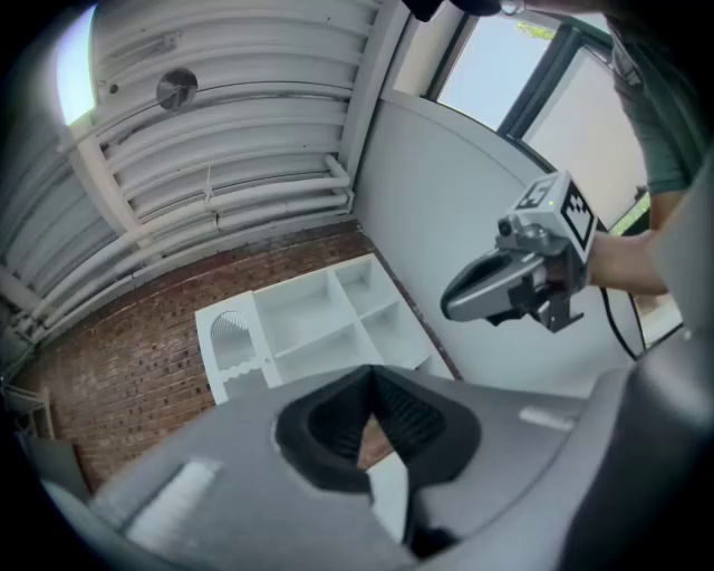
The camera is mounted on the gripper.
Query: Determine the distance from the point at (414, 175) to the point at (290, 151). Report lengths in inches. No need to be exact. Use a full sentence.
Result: In the real scene, the point at (414, 175) and the point at (290, 151) are separated by 38 inches, point to point.
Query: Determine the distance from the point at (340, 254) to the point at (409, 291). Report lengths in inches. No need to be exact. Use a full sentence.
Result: In the real scene, the point at (340, 254) and the point at (409, 291) are separated by 25 inches, point to point.
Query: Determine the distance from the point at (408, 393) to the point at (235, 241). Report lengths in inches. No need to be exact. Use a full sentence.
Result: In the real scene, the point at (408, 393) and the point at (235, 241) are separated by 61 inches, point to point.
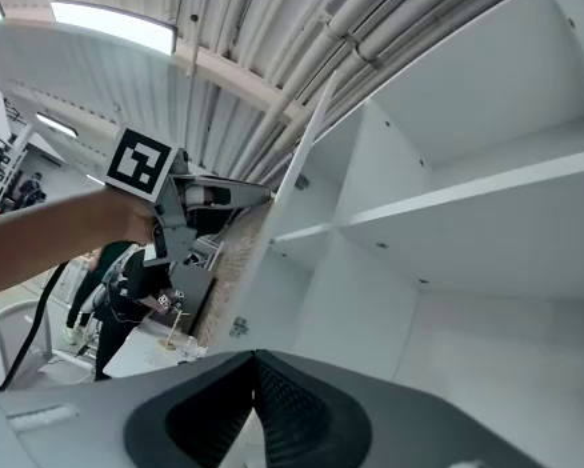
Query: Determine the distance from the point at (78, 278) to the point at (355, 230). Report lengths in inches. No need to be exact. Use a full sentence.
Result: In the real scene, the point at (78, 278) and the point at (355, 230) are separated by 145 inches, point to point.
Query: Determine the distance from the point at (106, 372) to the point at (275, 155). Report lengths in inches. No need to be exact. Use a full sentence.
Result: In the real scene, the point at (106, 372) and the point at (275, 155) are separated by 73 inches, point to point.
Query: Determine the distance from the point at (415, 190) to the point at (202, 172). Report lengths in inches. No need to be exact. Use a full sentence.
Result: In the real scene, the point at (415, 190) and the point at (202, 172) are separated by 127 inches, point to point.
